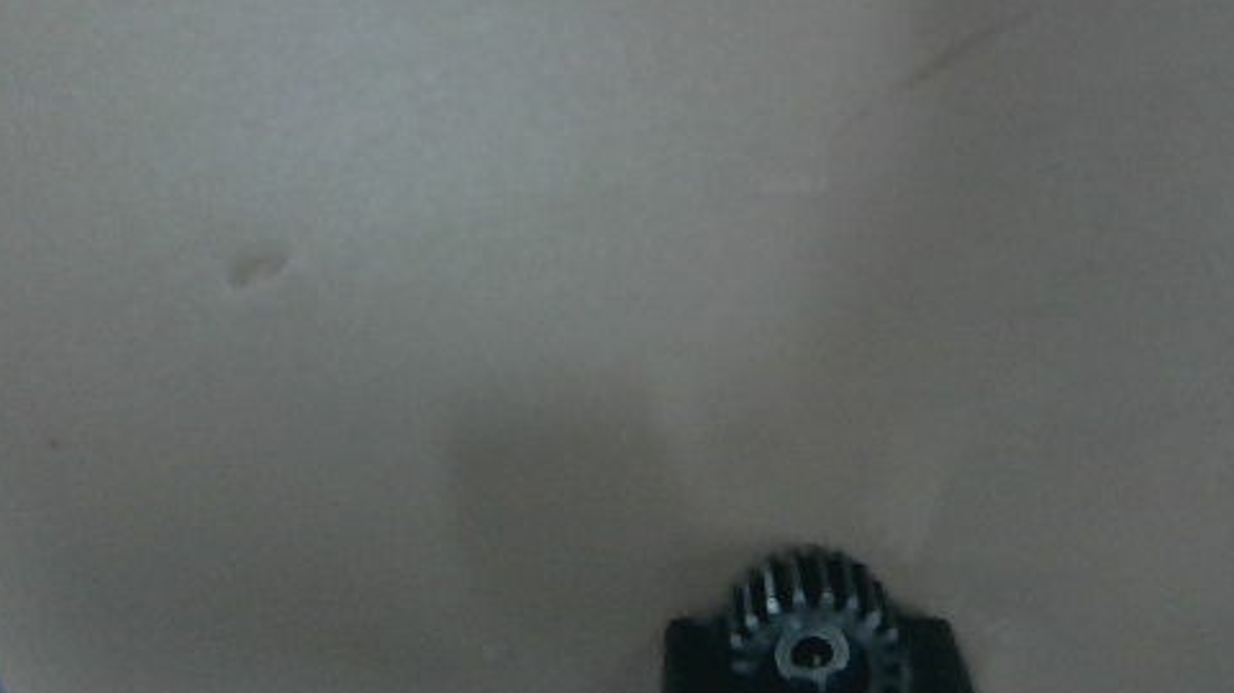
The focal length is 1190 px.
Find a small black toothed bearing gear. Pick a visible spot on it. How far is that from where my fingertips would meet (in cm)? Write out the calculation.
Where the fingertips would meet: at (807, 690), depth: about 16.0 cm
Small black toothed bearing gear: at (814, 619), depth: about 14.7 cm
Forward = object depth - fingertip depth = 14.7 - 16.0 = -1.3 cm
Right of the fingertips: about 0.0 cm
Down from the fingertips: about -1.4 cm
Total distance = sqrt(forward^2 + right^2 + down^2) = sqrt((-1.3)^2 + 0.0^2 + (-1.4)^2) = 1.9 cm
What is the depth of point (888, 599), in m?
0.152
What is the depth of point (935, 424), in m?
0.147
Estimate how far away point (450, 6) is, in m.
0.130
